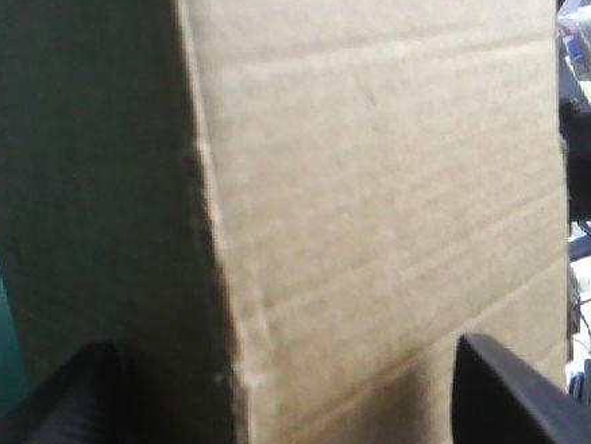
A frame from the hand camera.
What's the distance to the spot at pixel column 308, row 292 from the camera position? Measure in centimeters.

approximately 10.6 cm

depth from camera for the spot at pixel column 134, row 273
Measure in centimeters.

approximately 10.6 cm

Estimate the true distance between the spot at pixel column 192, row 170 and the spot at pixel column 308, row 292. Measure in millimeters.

approximately 29 mm

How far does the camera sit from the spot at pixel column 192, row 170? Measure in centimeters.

approximately 8.9 cm

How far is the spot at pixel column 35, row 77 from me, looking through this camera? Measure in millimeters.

approximately 114 mm

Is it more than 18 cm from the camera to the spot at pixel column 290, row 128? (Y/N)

N

